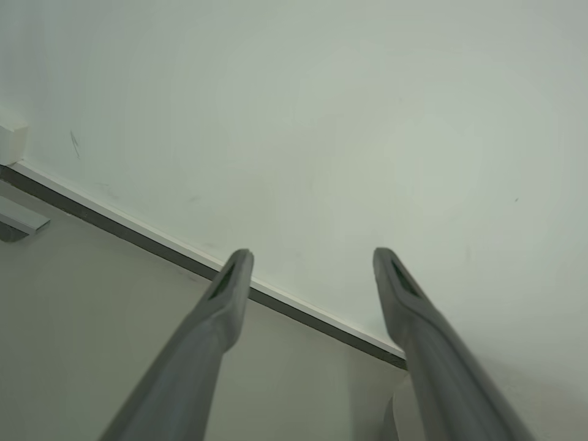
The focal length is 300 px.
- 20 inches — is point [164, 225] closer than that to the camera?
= No
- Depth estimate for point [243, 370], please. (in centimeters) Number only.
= 64.9
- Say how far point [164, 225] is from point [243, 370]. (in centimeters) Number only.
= 38.7
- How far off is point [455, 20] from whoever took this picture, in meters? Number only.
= 0.504
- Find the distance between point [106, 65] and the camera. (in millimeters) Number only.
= 571
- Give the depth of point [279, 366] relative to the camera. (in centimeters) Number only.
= 70.7
